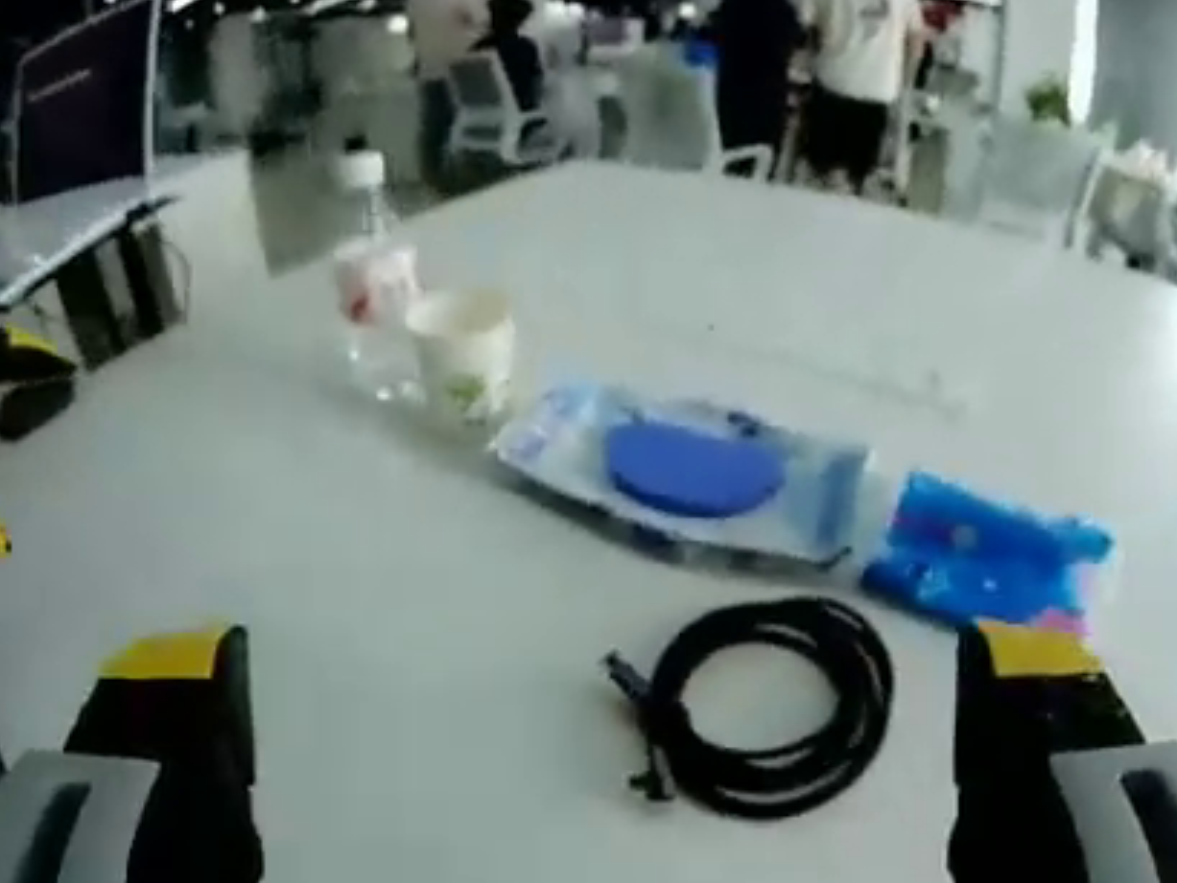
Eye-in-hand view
<question>How wide is the paper cup at [461, 329] where the fingers would close on it? Round it. Write numbers in words.</question>
<answer>six centimetres</answer>
<question>how long is the thing, the paper cup at [461, 329]
Round it. Write numbers in words.</question>
<answer>nine centimetres</answer>
